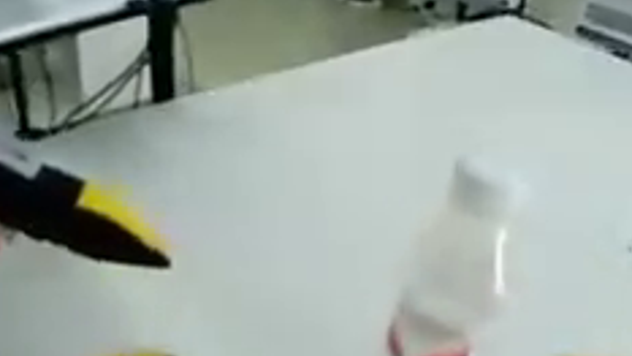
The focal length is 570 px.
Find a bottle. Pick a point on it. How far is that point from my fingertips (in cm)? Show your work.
Where the fingertips would meet: at (401, 348), depth ≈ 12.8 cm
Bottle: at (457, 273), depth ≈ 23.7 cm
Ahead = object depth - fingertip depth = 23.7 - 12.8 = 10.9 cm
Right of the fingertips ≈ 3.3 cm
Down from the fingertips ≈ 1.2 cm
Straight-line distance = sqrt(ahead^2 + right^2 + down^2) = sqrt(10.9^2 + 3.3^2 + 1.2^2) = 11.5 cm
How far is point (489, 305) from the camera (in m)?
0.236
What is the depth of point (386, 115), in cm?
66.6
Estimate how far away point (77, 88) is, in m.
1.941
